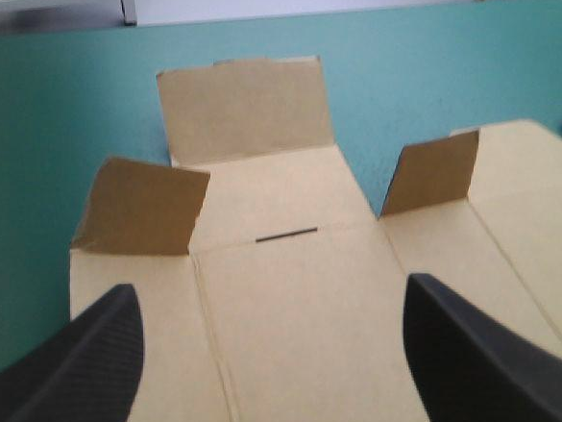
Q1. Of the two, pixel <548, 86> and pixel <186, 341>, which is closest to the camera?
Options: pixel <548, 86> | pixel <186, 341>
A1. pixel <186, 341>

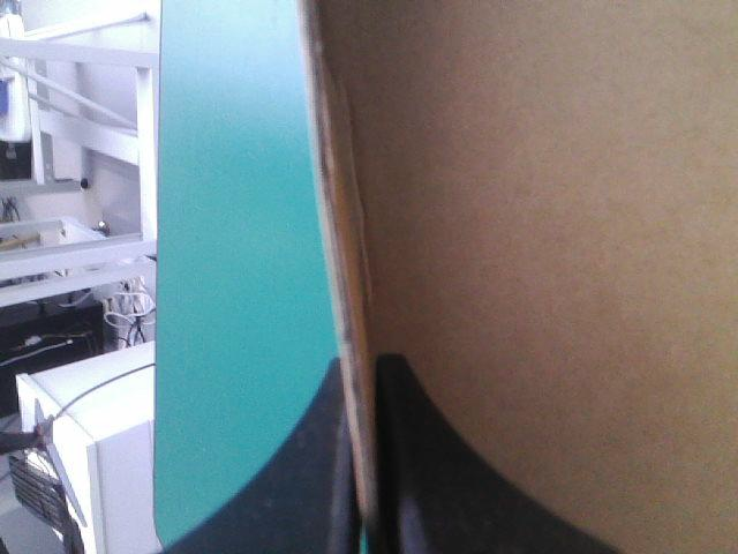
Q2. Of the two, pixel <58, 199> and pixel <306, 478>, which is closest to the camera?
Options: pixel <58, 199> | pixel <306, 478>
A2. pixel <306, 478>

